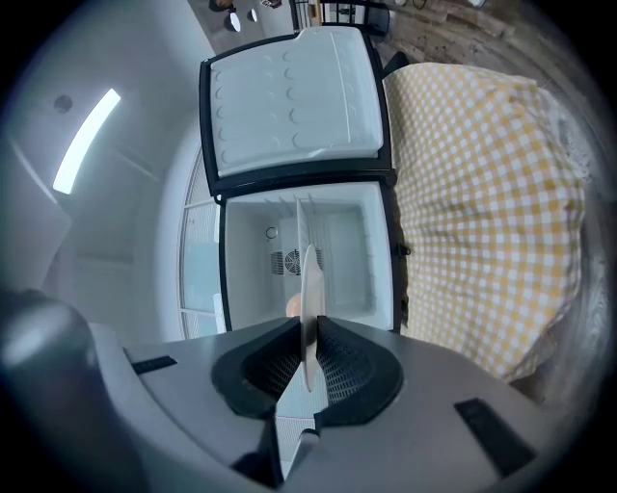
Which one is more in the foreground, point (x=187, y=272) or point (x=336, y=307)?
Closer: point (x=336, y=307)
Has point (x=416, y=191) got more than 61 cm of space between it and the camera?
No
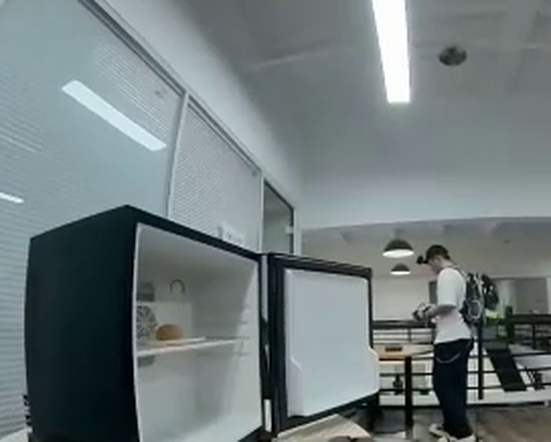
Which one is more in the foreground, point (x=152, y=41) or point (x=312, y=187)?
Closer: point (x=152, y=41)
Has point (x=499, y=31) got more than 380 cm of space between it and the camera?
No
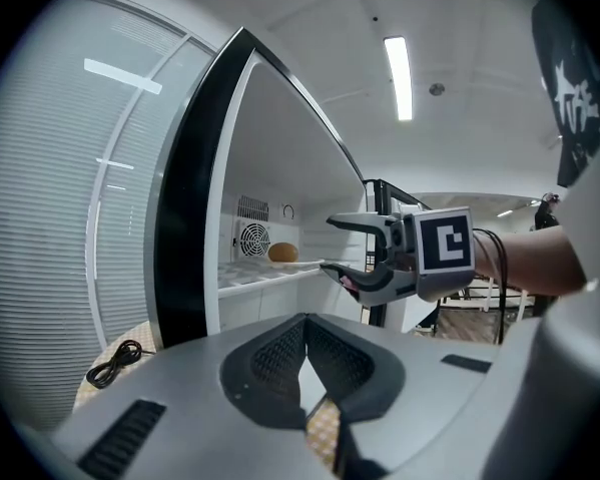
Which one is more in the foreground, point (x=217, y=138) or point (x=371, y=288)?
Closer: point (x=217, y=138)
Has point (x=376, y=311) got more than 60 cm of space between it and the camera?
No
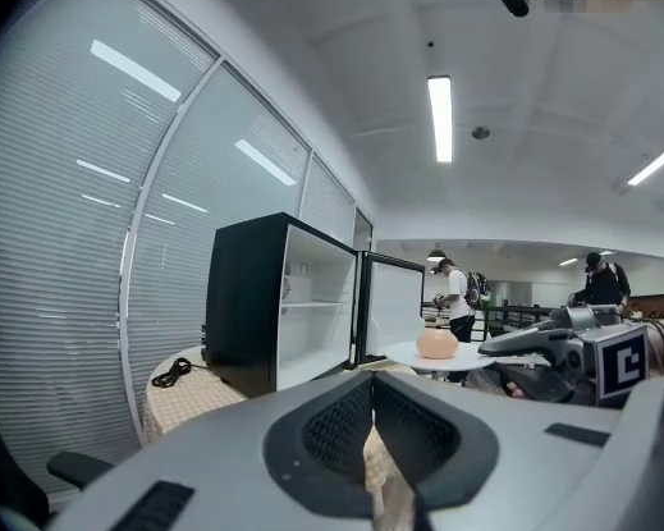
Which one is more in the foreground, point (x=383, y=457) or point (x=532, y=201)?
Closer: point (x=383, y=457)
Has point (x=418, y=152) got more than 680 cm of space between it and the camera?
No
